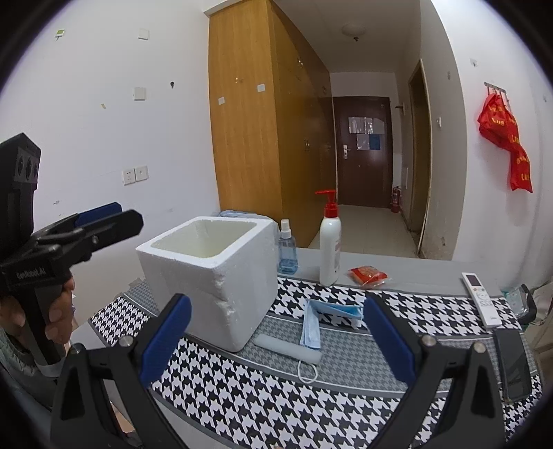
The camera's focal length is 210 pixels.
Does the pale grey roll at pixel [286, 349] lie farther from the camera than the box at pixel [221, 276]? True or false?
True
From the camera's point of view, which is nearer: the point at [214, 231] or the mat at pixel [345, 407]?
The mat at pixel [345, 407] is closer to the camera.
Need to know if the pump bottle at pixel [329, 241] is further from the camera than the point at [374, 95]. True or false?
False
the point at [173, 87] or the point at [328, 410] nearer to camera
The point at [328, 410], I think.
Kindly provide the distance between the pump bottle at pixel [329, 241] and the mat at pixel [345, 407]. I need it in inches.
roughly 11.5 inches
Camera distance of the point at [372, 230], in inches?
Depth: 102.8 inches.
